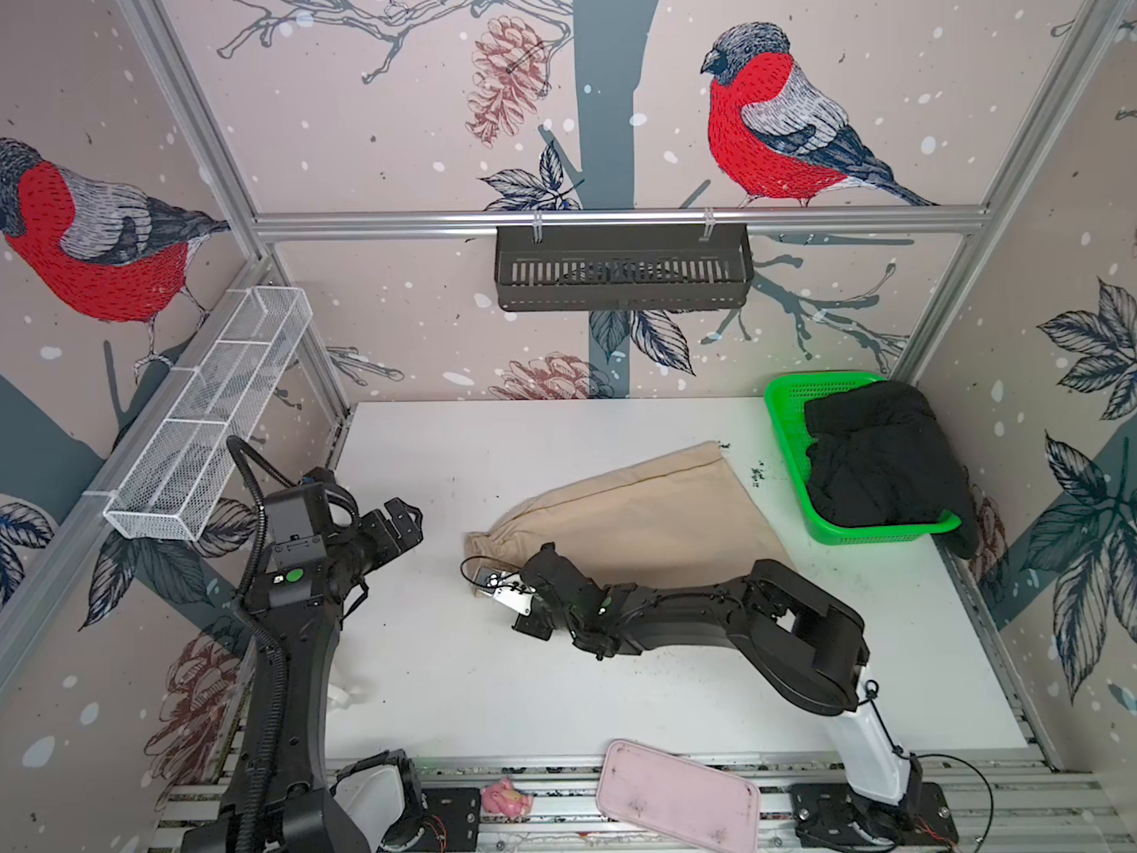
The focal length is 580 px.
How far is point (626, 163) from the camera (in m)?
0.904
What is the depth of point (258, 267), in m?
0.953
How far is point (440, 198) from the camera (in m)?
0.930
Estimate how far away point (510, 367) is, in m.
1.204
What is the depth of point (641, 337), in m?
1.157
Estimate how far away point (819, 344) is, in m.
1.171
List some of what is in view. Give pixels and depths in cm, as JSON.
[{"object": "black hanging wire basket", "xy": [563, 267], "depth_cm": 95.3}, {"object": "white mesh wire shelf", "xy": [173, 487], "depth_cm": 71.1}, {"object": "horizontal aluminium frame bar", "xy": [520, 223], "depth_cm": 91.9}]
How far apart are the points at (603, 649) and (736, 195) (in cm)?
73.5
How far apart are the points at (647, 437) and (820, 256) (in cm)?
45.6
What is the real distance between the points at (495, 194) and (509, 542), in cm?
57.2
